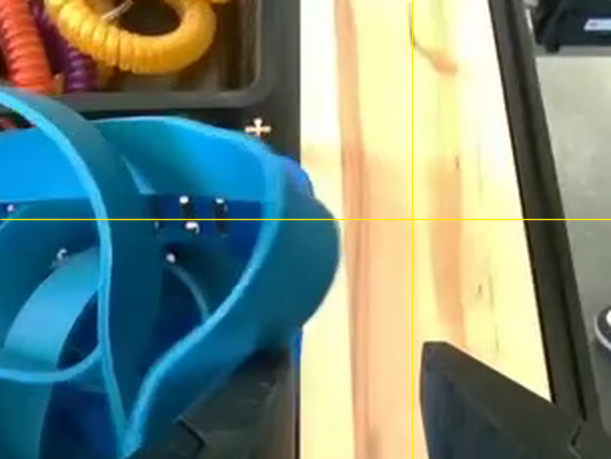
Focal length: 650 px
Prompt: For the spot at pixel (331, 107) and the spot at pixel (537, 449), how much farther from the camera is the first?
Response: 30.1 cm

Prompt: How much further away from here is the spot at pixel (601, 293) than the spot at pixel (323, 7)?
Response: 77.4 cm

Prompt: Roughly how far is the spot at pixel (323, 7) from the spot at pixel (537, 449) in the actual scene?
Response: 36.3 cm

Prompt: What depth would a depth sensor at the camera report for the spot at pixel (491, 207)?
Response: 34.3 cm

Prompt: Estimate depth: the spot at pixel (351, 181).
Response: 35.4 cm

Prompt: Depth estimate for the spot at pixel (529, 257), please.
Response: 33.4 cm

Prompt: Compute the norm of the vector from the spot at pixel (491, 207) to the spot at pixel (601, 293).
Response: 94.3 cm

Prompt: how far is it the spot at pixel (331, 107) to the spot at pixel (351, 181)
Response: 4.6 cm

